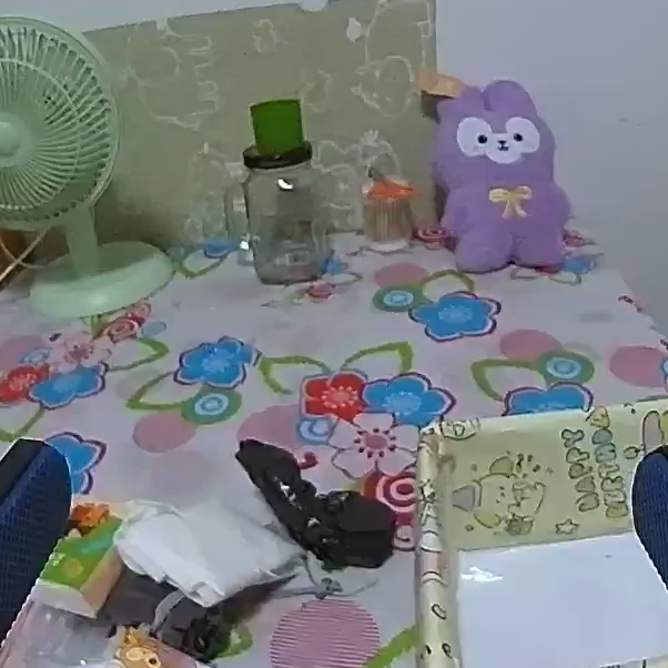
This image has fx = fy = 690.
Is the green lid at (277, 128) positioned on the right or on the left of the purple plush bunny at (506, 212), as seen in the image? left
Going from the purple plush bunny at (506, 212) to the green desk fan at (19, 122), what are the camera-frame left/right, up/down and forward/back distances? (in centimeters) Use signs: + is right and down and forward. [-46.2, -7.7, -12.2]
Is the purple plush bunny at (506, 212) narrow enough to fit between fingers with a 20 cm opening? True or false? True
